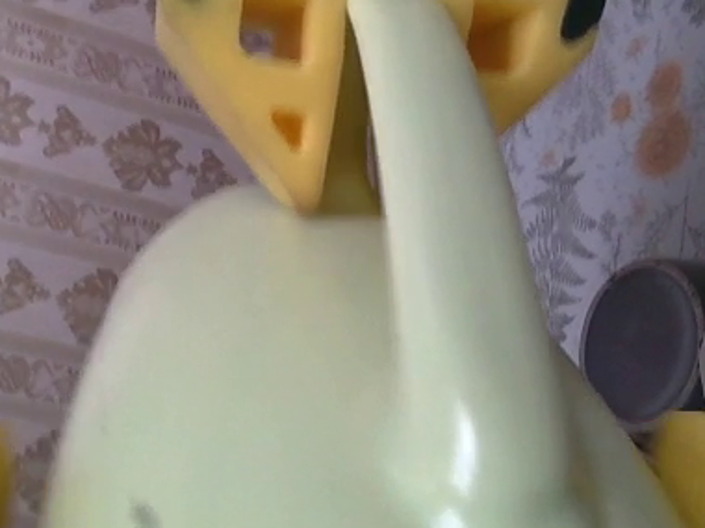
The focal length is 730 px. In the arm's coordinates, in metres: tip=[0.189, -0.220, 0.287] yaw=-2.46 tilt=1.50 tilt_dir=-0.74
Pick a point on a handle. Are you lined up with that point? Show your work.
Handle: pixel (431, 204)
Spot straight below the gripper: (331, 450)
Gap right in the picture ≈ 0.043 m
Gap up in the picture ≈ -0.003 m
Picture right, in the arm's axes = (cos(yaw), sin(yaw)) = (cos(-2.46), sin(-2.46)) = (-0.777, -0.630)
Picture up, in the arm's axes = (-sin(yaw), cos(yaw)) = (0.630, -0.777)
Move = gap right × picture right + gap up × picture up = 0.043 × (-0.777, -0.630) + (-0.003) × (0.630, -0.777) = (-0.035, -0.025) m
Goal = tip + move = (0.189, -0.220) + (-0.035, -0.025) = (0.154, -0.245) m
Distance to move = √((-0.035)² + (-0.025)²) = 0.043 m
Lined up (within 0.02 m)? 0.043 ≥ 0.02, so no
